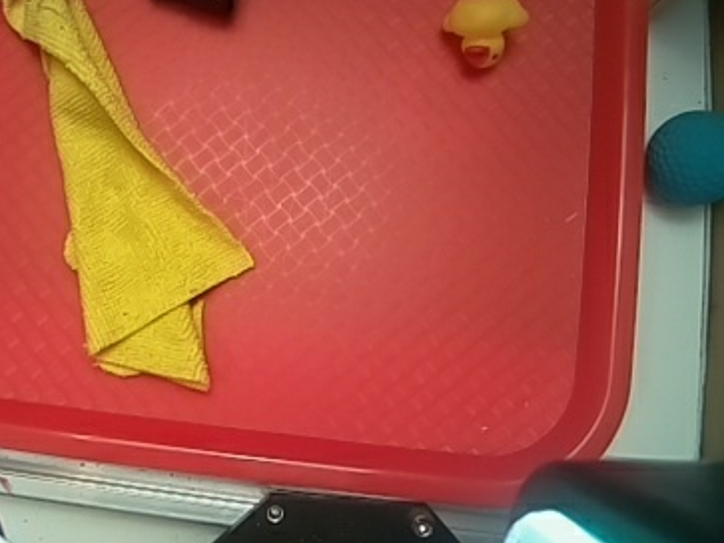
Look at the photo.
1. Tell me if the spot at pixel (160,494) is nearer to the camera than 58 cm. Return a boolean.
true
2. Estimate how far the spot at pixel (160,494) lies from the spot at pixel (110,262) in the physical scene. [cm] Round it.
approx. 9 cm
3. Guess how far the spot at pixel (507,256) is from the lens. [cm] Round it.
approx. 28 cm
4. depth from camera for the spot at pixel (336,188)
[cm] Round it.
approx. 27 cm
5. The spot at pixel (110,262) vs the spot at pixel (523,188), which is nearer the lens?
the spot at pixel (110,262)
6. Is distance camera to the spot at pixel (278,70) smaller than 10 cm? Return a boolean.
false
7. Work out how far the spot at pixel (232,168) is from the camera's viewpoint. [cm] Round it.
approx. 26 cm
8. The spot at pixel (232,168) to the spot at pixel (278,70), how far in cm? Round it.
approx. 5 cm
